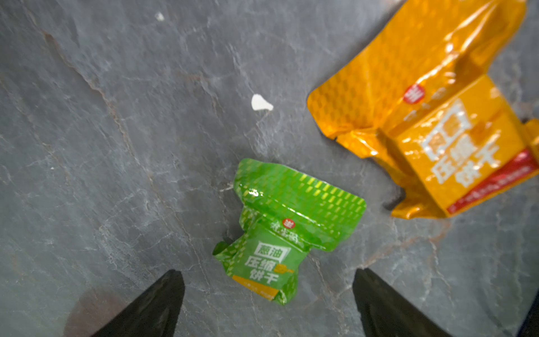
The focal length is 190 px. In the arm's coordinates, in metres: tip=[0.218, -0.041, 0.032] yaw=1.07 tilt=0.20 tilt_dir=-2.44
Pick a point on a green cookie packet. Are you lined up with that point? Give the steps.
Green cookie packet: at (300, 214)
Spot straight below the gripper: (270, 261)
Offset right in the picture ≈ 0.015 m
Offset up in the picture ≈ 0.027 m
Picture right, in the arm's axes = (cos(yaw), sin(yaw)) = (cos(1.07), sin(1.07)) = (0.480, 0.877)
Picture up, in the arm's axes = (-sin(yaw), cos(yaw)) = (-0.877, 0.480)
Move = offset right × picture right + offset up × picture up = 0.015 × (0.480, 0.877) + 0.027 × (-0.877, 0.480) = (-0.016, 0.026) m
Target = tip + move = (0.218, -0.041) + (-0.016, 0.026) = (0.202, -0.015) m
Length of the move = √((-0.016)² + 0.026²) = 0.031 m
Lined up (within 0.02 m)? 0.031 ≥ 0.02, so no
